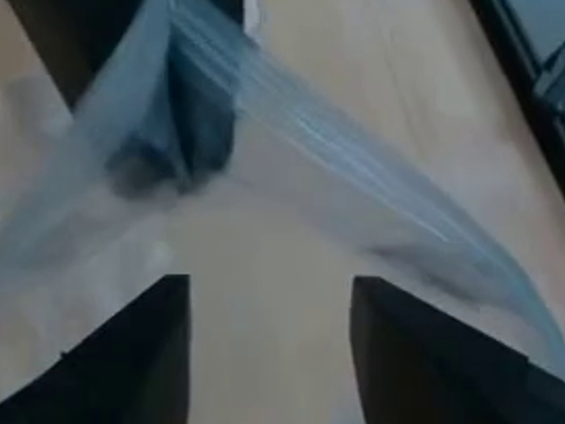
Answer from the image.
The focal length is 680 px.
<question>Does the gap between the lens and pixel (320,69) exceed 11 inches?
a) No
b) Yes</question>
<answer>b) Yes</answer>
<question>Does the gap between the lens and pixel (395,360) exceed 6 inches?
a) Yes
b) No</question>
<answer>b) No</answer>
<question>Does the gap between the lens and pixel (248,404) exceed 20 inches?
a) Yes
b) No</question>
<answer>b) No</answer>
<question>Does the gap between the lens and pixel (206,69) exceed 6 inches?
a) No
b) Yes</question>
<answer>a) No</answer>
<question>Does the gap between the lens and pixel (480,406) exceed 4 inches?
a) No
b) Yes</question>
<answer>a) No</answer>
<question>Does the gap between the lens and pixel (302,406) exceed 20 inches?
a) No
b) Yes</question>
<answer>a) No</answer>
